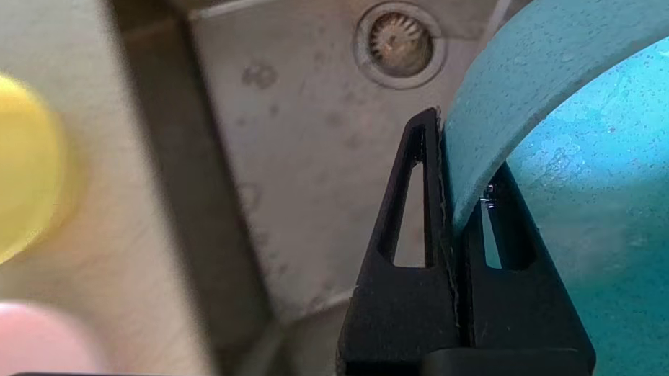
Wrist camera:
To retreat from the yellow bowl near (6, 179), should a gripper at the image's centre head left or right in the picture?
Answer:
right
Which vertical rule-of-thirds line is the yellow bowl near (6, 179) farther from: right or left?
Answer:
right
